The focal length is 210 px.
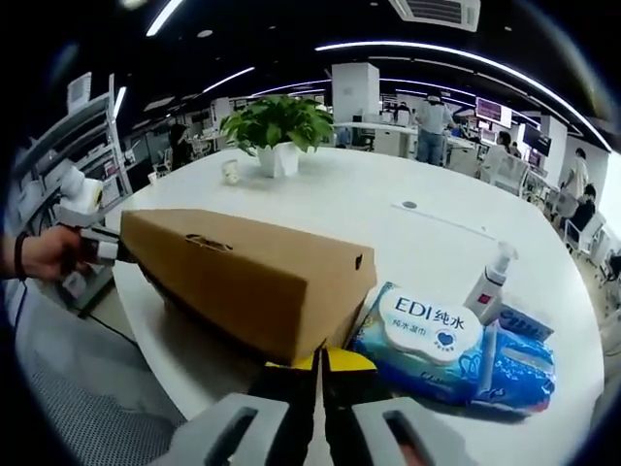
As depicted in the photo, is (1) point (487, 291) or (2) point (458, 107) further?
(2) point (458, 107)

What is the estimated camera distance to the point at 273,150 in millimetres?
612

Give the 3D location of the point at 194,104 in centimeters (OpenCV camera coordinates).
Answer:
(-389.6, -456.3, 424.3)

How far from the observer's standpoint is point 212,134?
155.50 inches

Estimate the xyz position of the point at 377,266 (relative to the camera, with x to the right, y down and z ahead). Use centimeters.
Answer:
(9.3, 2.5, 31.7)

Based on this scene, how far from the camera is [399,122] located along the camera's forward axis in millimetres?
4152

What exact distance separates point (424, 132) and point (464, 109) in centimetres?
420.1

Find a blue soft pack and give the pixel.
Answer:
(509,374)

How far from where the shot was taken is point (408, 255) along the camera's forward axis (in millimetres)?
333

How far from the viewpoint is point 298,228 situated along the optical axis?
41.2 cm

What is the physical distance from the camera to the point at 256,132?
1.827 feet

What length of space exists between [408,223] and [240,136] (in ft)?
1.958

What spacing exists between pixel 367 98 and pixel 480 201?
509.0 centimetres

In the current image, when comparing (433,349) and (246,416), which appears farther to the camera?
(433,349)

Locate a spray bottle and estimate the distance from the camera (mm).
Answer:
(490, 282), 173 mm

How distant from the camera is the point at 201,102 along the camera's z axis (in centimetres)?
435.9

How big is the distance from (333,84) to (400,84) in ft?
7.231

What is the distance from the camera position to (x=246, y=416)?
49 mm

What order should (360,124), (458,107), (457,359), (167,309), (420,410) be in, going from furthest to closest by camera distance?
(458,107) > (360,124) > (167,309) > (457,359) > (420,410)
